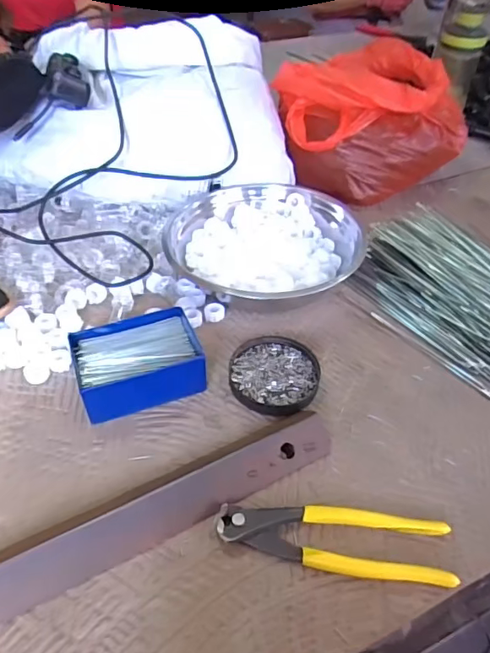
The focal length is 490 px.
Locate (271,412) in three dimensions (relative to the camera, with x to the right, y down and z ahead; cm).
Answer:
(2.4, 7.8, 44.7)

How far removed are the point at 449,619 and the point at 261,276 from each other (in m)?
0.81

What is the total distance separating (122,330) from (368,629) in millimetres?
315

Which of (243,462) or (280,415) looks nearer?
(243,462)

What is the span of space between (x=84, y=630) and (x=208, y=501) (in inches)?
4.44

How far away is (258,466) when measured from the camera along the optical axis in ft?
1.28

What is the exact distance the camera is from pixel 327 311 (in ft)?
1.81

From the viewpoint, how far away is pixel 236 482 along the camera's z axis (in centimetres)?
38.1

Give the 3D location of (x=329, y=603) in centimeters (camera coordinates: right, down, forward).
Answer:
(5.6, 18.6, 33.2)

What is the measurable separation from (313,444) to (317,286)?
169 millimetres

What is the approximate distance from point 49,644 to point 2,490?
0.412 ft

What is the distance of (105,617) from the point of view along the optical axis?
12.88 inches

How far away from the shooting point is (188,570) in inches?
13.65

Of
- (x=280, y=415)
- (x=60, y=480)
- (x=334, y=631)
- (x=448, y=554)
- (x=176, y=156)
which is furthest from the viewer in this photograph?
(x=176, y=156)

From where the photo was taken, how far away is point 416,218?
0.61 m

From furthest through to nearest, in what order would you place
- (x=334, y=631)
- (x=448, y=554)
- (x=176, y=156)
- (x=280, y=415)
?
(x=176, y=156) > (x=280, y=415) > (x=448, y=554) > (x=334, y=631)

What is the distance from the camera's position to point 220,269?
1.779 feet

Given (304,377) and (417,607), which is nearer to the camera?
(417,607)

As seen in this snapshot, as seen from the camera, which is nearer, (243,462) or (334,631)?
(334,631)

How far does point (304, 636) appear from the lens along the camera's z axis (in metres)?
0.32

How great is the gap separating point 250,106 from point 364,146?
0.16 meters

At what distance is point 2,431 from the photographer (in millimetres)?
432

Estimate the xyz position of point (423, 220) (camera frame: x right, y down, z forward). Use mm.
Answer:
(221, -131, 613)
